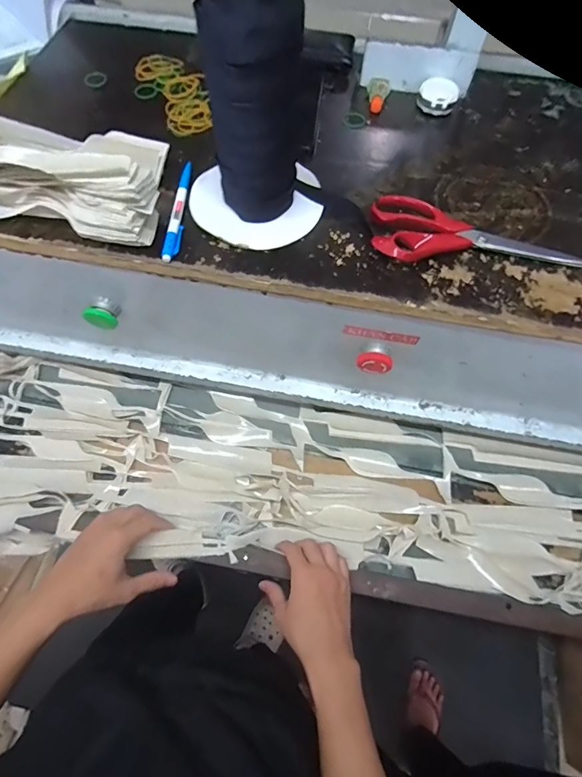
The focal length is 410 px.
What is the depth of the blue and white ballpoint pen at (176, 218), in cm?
41.2
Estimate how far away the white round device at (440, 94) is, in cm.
49.8
